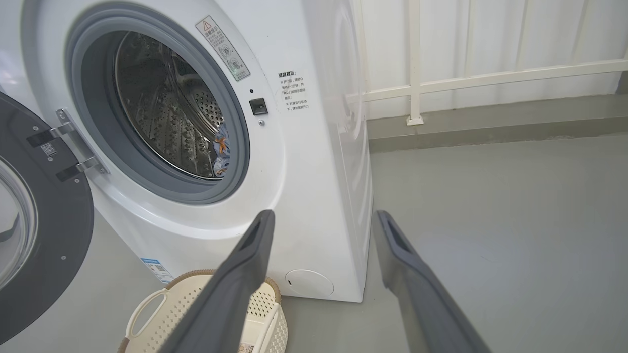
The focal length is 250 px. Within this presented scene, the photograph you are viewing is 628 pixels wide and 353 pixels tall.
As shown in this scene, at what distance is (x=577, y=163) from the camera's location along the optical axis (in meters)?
0.746

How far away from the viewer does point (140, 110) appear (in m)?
0.535

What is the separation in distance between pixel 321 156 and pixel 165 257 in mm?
507

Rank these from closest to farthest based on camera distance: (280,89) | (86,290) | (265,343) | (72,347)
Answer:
1. (280,89)
2. (265,343)
3. (72,347)
4. (86,290)

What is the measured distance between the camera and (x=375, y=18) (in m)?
0.879

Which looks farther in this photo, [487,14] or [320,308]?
[487,14]

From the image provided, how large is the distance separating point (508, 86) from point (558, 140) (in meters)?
0.278

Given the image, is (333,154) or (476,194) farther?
(476,194)

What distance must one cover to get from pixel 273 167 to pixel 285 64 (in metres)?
0.156

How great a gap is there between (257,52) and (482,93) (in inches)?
42.78

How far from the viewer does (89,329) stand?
624 millimetres

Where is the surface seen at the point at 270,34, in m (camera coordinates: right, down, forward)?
(-0.046, -0.152, 0.261)

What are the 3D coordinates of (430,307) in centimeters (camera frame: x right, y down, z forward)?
(2.9, 3.3, 6.0)

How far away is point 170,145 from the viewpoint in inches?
23.05

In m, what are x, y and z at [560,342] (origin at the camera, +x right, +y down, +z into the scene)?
(0.408, 0.274, 0.376)

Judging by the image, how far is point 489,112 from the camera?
101.2 cm

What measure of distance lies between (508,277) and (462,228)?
6.15 inches

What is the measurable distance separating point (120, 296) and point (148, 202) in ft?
1.396

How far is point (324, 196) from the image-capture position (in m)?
0.362

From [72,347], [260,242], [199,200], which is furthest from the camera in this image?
[72,347]

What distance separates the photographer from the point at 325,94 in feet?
0.975

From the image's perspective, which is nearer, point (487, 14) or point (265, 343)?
point (265, 343)

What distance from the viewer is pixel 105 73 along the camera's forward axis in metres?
0.410
